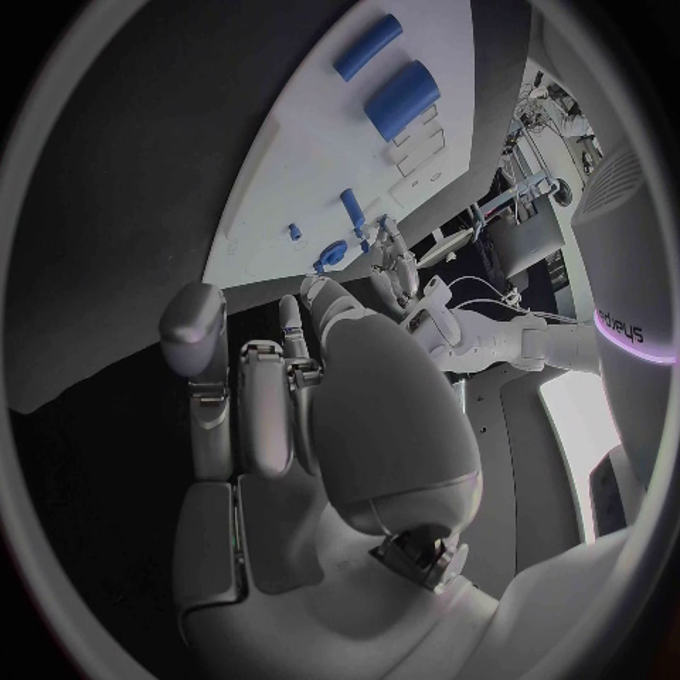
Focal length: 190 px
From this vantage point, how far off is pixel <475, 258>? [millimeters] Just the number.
2180

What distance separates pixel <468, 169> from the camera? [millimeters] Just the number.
278

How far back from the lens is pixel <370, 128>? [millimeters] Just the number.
139

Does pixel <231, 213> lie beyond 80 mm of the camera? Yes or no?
yes

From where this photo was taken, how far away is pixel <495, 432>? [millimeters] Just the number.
1752

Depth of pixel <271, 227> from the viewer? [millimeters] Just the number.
188

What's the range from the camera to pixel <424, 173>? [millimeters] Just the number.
236

